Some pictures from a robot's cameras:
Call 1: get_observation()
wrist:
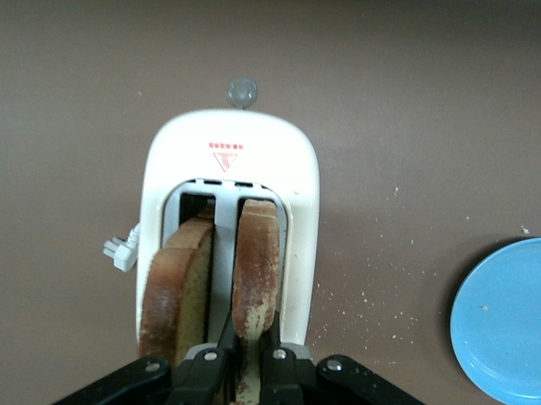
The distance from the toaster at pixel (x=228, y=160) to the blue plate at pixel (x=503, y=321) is 15 inches.
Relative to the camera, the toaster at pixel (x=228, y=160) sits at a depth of 9 inches.
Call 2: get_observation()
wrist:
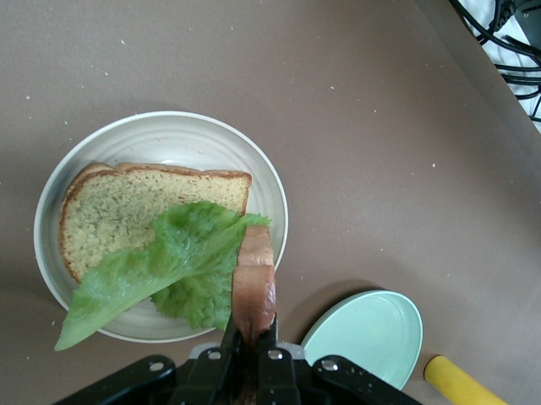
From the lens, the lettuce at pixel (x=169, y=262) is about 10 inches away.
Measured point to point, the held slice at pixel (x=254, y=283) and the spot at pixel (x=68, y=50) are 9 inches apart.
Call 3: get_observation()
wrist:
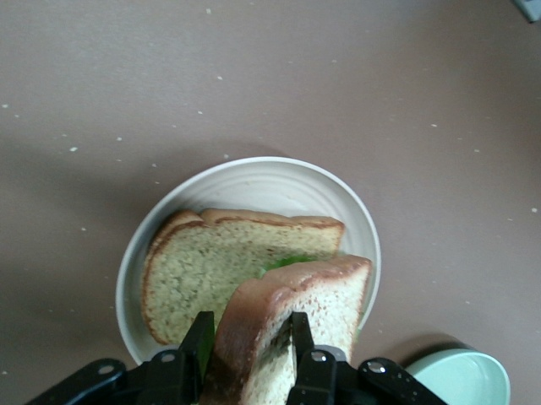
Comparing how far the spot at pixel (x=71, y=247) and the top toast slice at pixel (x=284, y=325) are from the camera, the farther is the spot at pixel (x=71, y=247).
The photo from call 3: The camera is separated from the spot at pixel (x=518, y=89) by 12 inches.
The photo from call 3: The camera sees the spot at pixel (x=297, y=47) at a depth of 9 inches.
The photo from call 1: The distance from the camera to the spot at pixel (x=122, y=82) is 15 inches.
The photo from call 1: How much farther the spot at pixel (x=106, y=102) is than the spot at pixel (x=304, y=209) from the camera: 6 inches.
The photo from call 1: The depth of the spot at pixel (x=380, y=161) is 15 inches.
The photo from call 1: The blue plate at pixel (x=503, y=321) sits 15 inches from the camera.
